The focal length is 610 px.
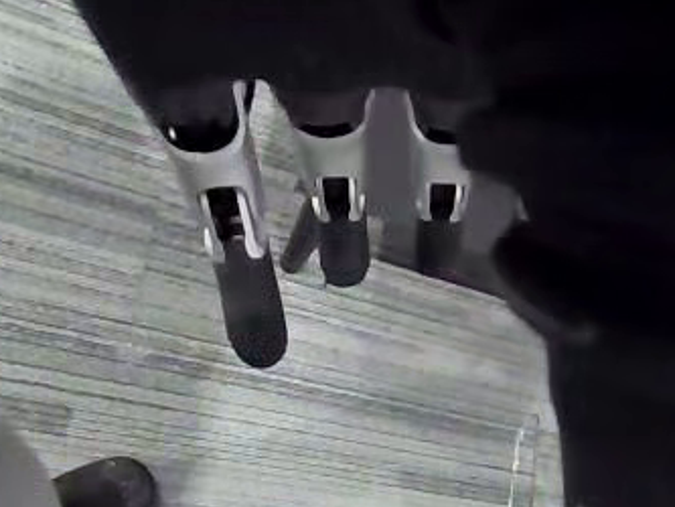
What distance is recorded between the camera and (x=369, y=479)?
561mm

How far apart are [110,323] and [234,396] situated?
11.6cm

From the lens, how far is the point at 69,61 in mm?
565

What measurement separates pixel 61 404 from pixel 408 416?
30.3 centimetres

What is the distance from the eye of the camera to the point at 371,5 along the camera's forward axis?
2.85 inches

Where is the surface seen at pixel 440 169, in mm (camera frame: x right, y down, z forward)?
(24, -19, 144)

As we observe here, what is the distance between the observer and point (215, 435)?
0.525m

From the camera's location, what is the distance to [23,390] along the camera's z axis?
0.490 meters

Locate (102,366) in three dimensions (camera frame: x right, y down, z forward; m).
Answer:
(-0.188, 0.092, 0.509)

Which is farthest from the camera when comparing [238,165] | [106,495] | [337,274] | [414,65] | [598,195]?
[106,495]

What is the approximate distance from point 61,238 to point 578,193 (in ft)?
1.723

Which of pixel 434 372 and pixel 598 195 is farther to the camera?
pixel 434 372

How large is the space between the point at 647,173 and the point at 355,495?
0.553 m

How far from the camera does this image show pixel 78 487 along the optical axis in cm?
44.5

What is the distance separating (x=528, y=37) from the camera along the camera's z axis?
2.29 inches

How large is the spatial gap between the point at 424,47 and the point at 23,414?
1.654 feet

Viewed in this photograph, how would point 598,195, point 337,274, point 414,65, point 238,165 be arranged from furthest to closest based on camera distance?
point 337,274, point 238,165, point 414,65, point 598,195

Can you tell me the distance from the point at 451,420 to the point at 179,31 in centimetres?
56.7

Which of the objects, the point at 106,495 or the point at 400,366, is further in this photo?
the point at 400,366

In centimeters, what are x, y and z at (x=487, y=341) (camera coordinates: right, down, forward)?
(16.1, 9.5, 64.1)

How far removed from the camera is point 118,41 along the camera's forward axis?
9.4cm

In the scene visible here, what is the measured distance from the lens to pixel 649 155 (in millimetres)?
52
